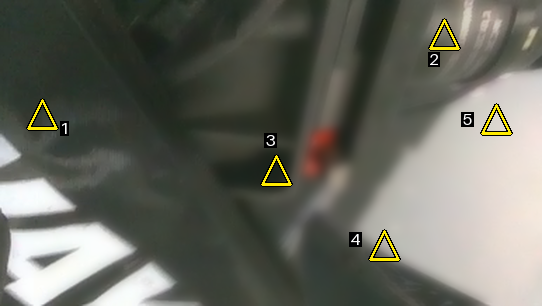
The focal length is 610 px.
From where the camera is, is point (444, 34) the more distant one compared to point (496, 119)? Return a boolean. False
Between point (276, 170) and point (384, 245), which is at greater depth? Point (384, 245)
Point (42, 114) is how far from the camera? 17.5 cm
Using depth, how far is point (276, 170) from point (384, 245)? 33.6 cm
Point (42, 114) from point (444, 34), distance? 11.7 cm
